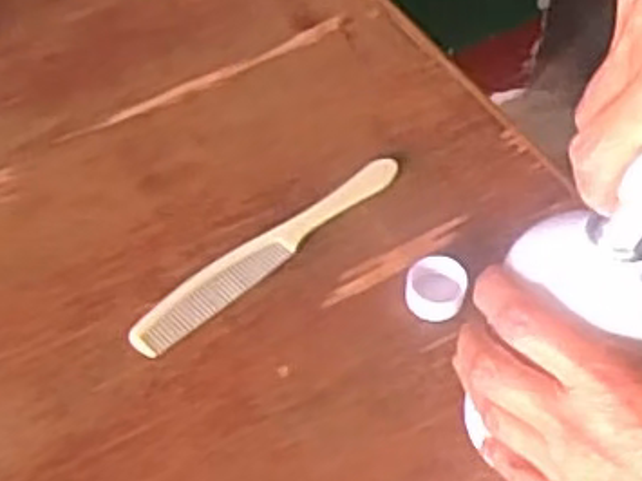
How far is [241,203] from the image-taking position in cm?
58.7

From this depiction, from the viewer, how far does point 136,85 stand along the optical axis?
25.35 inches

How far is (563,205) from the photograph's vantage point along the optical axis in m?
0.59

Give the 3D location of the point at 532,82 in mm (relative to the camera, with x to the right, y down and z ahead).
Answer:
(321, -240, 1633)

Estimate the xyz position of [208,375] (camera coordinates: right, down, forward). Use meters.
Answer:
(-0.055, 0.066, 0.523)

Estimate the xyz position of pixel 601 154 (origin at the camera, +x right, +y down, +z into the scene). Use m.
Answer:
(0.088, -0.027, 0.336)

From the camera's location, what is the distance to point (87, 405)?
0.51m

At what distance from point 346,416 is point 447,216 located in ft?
0.45

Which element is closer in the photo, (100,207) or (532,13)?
(100,207)

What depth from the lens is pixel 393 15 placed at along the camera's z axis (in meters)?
0.69

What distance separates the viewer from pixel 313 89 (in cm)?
64.2

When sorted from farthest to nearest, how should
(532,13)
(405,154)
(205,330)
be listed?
(532,13) → (405,154) → (205,330)

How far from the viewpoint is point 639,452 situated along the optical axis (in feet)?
1.21

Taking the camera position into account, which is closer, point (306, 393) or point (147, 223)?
point (306, 393)

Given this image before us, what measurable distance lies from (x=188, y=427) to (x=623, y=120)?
0.880ft

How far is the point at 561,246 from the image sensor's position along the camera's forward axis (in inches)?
16.57

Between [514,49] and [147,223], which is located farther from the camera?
[514,49]

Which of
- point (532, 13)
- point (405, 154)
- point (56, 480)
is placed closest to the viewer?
point (56, 480)

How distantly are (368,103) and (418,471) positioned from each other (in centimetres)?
23.6

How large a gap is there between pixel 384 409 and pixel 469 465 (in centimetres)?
4.9

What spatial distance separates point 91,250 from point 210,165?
8.3 centimetres

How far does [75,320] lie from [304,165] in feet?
0.51

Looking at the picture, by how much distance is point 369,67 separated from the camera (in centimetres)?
65.7
